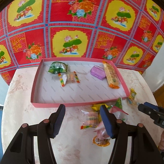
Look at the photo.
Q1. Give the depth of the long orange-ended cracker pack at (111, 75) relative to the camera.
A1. About 24.1 centimeters.

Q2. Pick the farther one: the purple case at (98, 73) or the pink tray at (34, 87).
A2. The purple case.

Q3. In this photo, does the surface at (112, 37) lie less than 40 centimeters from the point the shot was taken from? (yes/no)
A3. Yes.

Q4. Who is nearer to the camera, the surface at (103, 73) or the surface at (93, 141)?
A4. The surface at (93, 141).

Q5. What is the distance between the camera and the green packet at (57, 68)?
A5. About 22.5 centimeters.

